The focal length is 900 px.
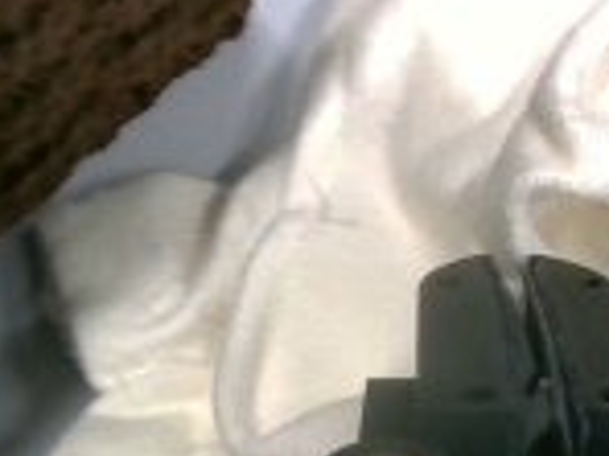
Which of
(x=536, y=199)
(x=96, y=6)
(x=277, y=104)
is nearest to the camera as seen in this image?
(x=536, y=199)

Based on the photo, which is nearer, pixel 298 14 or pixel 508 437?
pixel 508 437

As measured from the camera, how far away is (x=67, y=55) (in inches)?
5.47

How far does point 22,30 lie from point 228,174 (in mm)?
48

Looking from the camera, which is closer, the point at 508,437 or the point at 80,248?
the point at 508,437

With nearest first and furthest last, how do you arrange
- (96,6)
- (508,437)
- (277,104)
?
(508,437), (96,6), (277,104)

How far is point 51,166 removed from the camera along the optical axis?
0.148 m

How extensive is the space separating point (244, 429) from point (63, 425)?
0.121 ft

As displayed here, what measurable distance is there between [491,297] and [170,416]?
5.6 cm

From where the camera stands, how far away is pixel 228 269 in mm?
136

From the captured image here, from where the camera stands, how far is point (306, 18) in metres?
0.182

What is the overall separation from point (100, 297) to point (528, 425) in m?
0.081

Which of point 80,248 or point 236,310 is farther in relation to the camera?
point 80,248

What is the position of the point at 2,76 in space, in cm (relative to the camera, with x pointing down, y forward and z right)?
(-2.0, 12.8, -4.0)

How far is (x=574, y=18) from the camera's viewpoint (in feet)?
0.440

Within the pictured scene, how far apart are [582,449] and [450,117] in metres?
0.074

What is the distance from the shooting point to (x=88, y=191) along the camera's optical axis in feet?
0.521

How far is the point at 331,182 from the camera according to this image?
0.145 meters

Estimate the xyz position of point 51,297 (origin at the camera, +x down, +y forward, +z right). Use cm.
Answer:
(1.1, 14.9, -4.0)

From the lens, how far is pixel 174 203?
15.1 cm

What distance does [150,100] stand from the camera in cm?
16.2

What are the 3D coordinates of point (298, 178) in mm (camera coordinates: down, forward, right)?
(-8, 143, -1)

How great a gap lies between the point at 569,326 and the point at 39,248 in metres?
0.095
